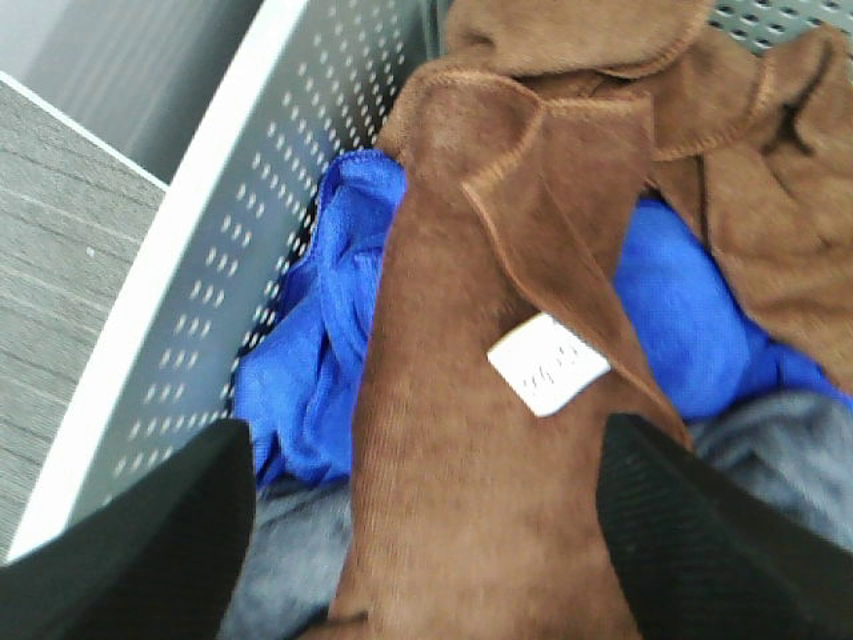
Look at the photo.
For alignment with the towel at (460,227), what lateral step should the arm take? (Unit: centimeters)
right by 1.4 centimeters
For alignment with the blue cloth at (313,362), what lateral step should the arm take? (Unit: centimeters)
left by 3.9 centimeters
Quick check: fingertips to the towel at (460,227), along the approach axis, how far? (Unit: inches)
approximately 4.4 inches
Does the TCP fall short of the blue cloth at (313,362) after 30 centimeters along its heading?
no
